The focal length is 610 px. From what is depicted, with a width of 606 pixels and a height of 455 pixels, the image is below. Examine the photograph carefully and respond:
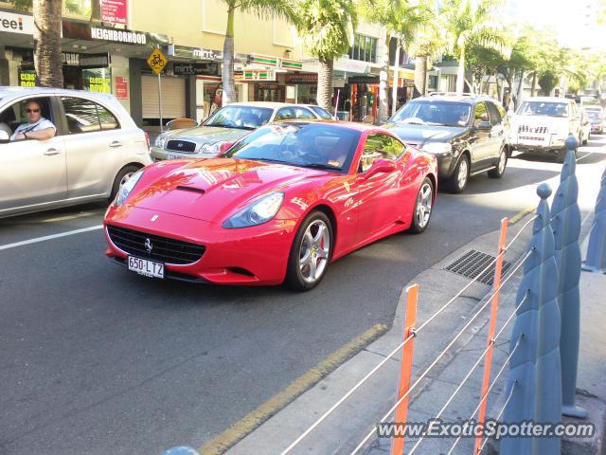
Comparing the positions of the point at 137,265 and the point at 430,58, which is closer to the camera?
the point at 137,265

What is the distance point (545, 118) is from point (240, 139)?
1338 centimetres

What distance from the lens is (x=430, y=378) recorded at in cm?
396

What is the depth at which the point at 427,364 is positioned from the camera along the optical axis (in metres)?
4.32

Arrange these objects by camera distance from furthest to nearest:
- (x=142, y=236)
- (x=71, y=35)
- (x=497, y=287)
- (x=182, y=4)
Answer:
(x=182, y=4)
(x=71, y=35)
(x=142, y=236)
(x=497, y=287)

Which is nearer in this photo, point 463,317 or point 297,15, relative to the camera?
point 463,317

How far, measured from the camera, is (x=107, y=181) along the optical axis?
27.6 feet

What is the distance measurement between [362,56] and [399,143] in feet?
121

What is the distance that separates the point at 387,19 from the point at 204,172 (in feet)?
78.6

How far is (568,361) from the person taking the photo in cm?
315

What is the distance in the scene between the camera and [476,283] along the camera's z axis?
21.3 ft

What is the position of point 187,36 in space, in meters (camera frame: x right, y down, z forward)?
(-5.34, -8.86, 28.52)

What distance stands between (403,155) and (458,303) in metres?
2.46

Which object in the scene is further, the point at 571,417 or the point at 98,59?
the point at 98,59

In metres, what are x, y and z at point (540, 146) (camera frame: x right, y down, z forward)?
(6.76, -2.31, 17.50)

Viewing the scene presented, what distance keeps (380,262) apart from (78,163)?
406cm

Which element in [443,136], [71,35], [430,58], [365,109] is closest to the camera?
[443,136]

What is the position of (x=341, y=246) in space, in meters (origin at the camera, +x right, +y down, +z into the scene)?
(0.38, 0.19, 6.01)

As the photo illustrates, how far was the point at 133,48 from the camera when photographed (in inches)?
935

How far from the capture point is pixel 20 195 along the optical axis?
721cm

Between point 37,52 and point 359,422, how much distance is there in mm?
12082

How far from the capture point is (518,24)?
5175 centimetres

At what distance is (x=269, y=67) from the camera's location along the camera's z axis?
2803cm
